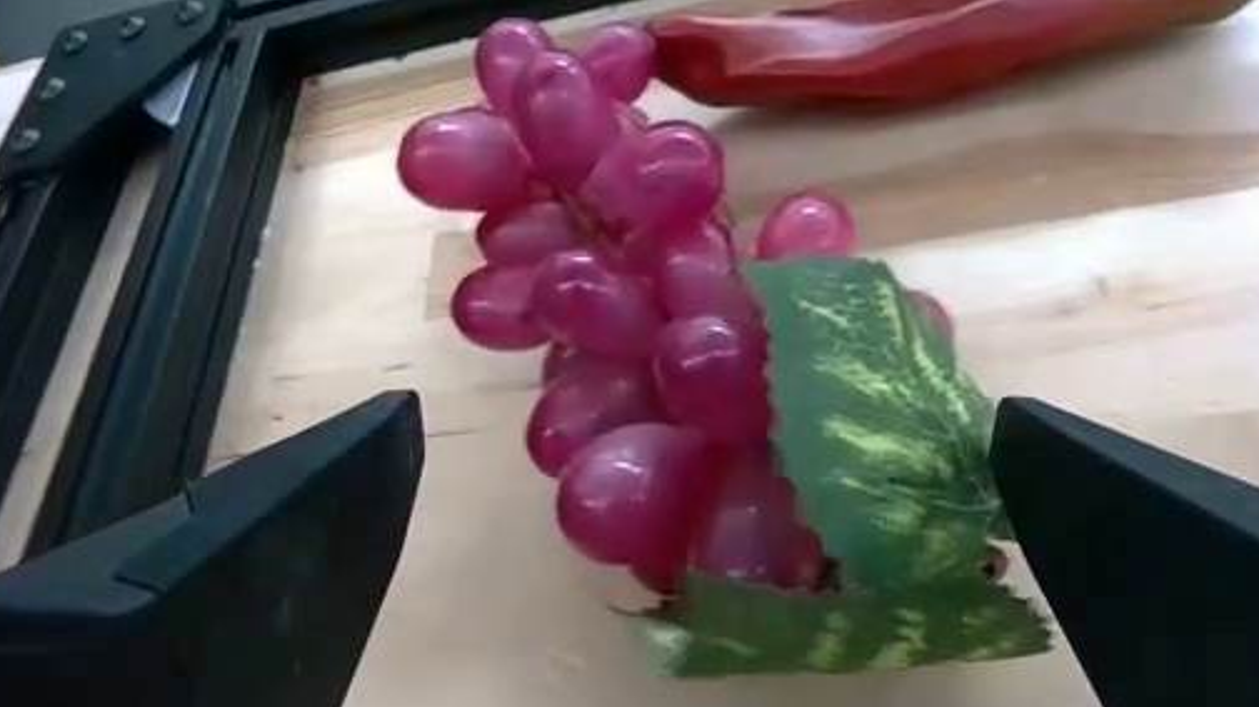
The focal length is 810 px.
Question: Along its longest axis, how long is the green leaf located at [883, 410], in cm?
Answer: 4.4 centimeters.

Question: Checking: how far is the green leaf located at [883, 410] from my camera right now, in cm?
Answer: 10.5 centimeters.

